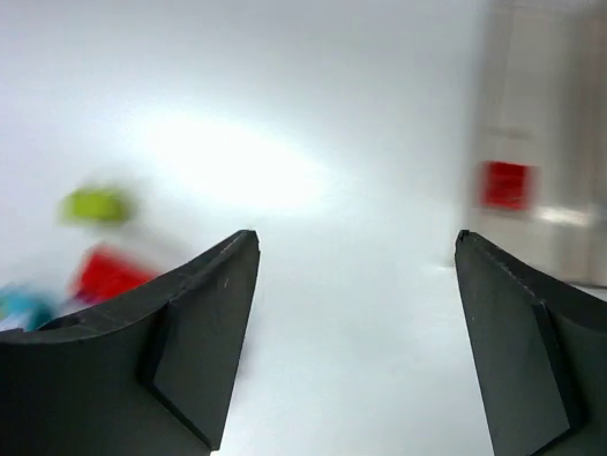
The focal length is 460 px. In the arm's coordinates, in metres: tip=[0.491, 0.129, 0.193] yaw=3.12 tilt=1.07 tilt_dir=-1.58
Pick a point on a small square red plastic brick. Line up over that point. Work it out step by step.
Small square red plastic brick: pixel (506, 181)
Spot straight below the gripper: (363, 260)
Offset right in the picture ≈ 0.102 m
Offset up in the picture ≈ 0.054 m
Picture right, in the arm's axes = (cos(yaw), sin(yaw)) = (cos(3.12), sin(3.12)) = (-1.000, 0.022)
Picture up, in the arm's axes = (-sin(yaw), cos(yaw)) = (-0.022, -1.000)
Move = offset right * picture right + offset up * picture up = 0.102 * (-1.000, 0.022) + 0.054 * (-0.022, -1.000) = (-0.103, -0.052) m
Target = tip + move = (0.491, 0.129) + (-0.103, -0.052) = (0.388, 0.077) m
Length of the move = sqrt((-0.103)^2 + (-0.052)^2) = 0.115 m
Lined up to begin with (within 0.02 m)? 0.115 >= 0.02, so no
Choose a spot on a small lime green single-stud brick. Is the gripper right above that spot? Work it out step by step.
Small lime green single-stud brick: pixel (90, 204)
Spot straight below the gripper: (363, 260)
Offset right in the picture ≈ -0.198 m
Offset up in the picture ≈ 0.039 m
Picture right, in the arm's axes = (cos(yaw), sin(yaw)) = (cos(3.12), sin(3.12)) = (-1.000, 0.022)
Picture up, in the arm's axes = (-sin(yaw), cos(yaw)) = (-0.022, -1.000)
Move = offset right * picture right + offset up * picture up = -0.198 * (-1.000, 0.022) + 0.039 * (-0.022, -1.000) = (0.197, -0.043) m
Target = tip + move = (0.491, 0.129) + (0.197, -0.043) = (0.688, 0.086) m
Length of the move = sqrt(0.197^2 + (-0.043)^2) = 0.202 m
Lined up (within 0.02 m)? 0.202 >= 0.02, so no
